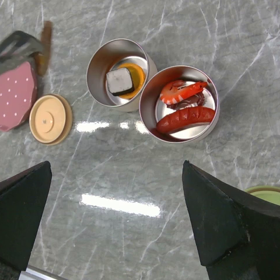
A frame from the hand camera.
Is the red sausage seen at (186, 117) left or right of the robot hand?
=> right
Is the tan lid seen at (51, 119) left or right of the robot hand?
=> left
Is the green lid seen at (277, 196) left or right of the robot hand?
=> right
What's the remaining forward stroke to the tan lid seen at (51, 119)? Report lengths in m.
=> about 0.272 m
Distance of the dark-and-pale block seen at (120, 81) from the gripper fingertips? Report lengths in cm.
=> about 26.7 cm
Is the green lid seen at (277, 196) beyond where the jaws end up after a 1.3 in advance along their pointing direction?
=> yes
